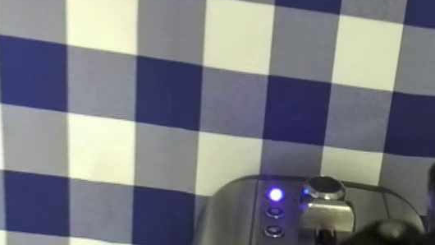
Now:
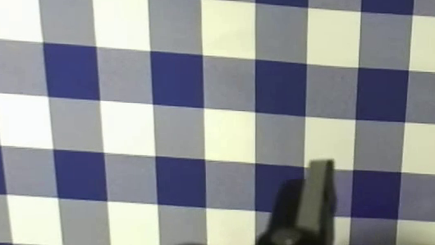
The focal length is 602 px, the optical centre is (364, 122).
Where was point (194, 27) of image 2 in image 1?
out of view
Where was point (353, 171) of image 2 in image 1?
[268, 77]
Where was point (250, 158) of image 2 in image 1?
[130, 47]
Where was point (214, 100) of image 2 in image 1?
out of view
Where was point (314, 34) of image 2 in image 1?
out of view
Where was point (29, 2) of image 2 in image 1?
out of view
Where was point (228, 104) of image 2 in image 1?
out of view
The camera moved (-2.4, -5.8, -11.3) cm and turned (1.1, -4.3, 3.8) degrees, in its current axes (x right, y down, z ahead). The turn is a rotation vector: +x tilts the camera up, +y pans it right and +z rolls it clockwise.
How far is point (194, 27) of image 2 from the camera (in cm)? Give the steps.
Match in image 1: out of view, so can't triangulate
Estimated depth ≈ 45.9 cm
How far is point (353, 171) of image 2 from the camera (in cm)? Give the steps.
Match in image 1: (268, 77)
Lens distortion: small
Corrected for the turn = (268, 77) rotated by (-1.1, 4.3, -3.8) degrees = (312, 94)
Parallax in y = 94 - 171 = -77 px
Pixels from centre = 94 - 122 = -28 px
Depth = (focal length · move down - pixels from centre · move ahead) / parallax = (602 · (-5.8) - (-28) · (-11.3)) / (-77) = (-3491.6 - 316.4) / (-77) = -3808 / (-77) = 49.5 cm
